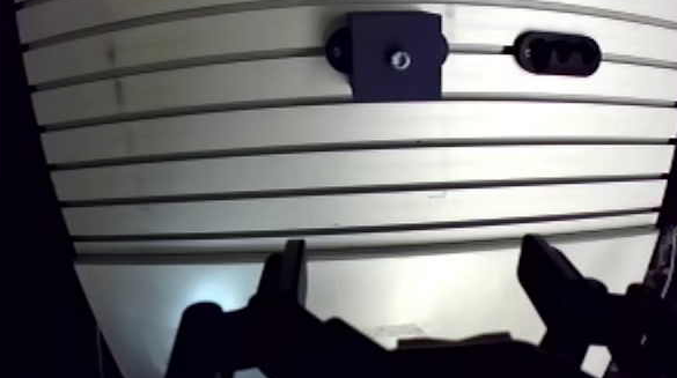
Operator: How far does the spot at pixel (676,38) sit from the spot at pixel (612,54)? (Unit: centimeters) Number only.
Robot: 10.5
Operator: Need depth of the spot at pixel (171,80) from the camera. (Unit: centimeters) Number only.
Robot: 42.1
Operator: How far apart, point to point, are the spot at pixel (171,80) and the spot at pixel (238,46)? (Unit: centimeters) Number only.
Robot: 7.9
Operator: I'd like the distance from the camera to the spot at pixel (309,116). (Unit: centimeters) Number only.
Robot: 44.3
Operator: For this image, is the spot at pixel (238,46) less than 60 cm away from the camera? True or false?
Robot: True
